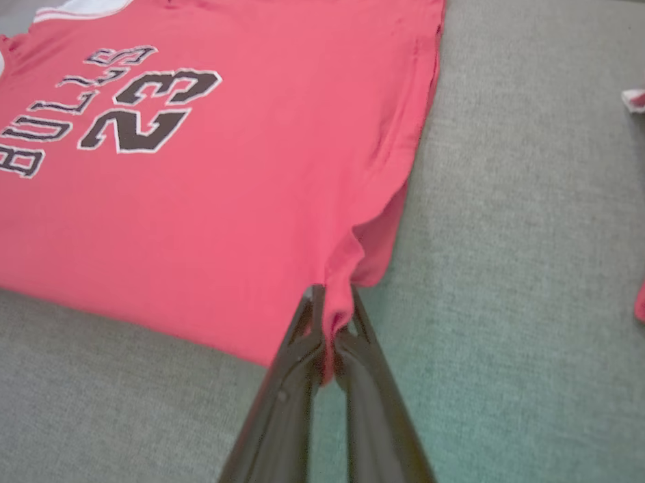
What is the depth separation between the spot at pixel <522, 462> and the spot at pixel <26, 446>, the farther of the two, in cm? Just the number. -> 4.2
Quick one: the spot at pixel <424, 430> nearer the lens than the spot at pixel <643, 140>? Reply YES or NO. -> YES.
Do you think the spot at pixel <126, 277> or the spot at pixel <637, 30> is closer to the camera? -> spot at pixel <126, 277>
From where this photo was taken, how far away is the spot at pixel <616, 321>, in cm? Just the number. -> 13.6
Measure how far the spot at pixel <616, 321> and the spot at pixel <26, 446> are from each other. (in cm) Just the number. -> 28.8
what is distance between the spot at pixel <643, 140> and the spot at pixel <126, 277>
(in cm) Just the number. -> 27.7
